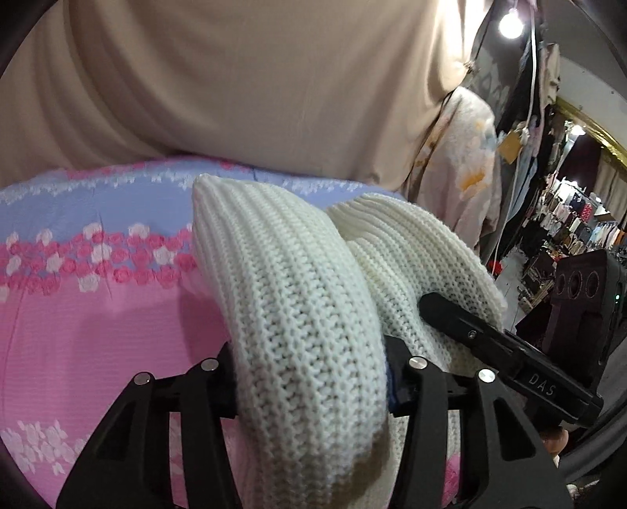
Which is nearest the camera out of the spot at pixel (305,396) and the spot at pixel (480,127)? The spot at pixel (305,396).
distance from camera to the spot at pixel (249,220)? 9.9 cm.
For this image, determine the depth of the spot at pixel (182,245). 35.3 cm.
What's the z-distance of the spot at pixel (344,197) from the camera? 63.7 cm.
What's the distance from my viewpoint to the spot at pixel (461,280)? 12.5 cm.
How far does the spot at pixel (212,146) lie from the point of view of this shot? 49.0 cm.
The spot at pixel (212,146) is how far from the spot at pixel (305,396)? 56.9 cm.
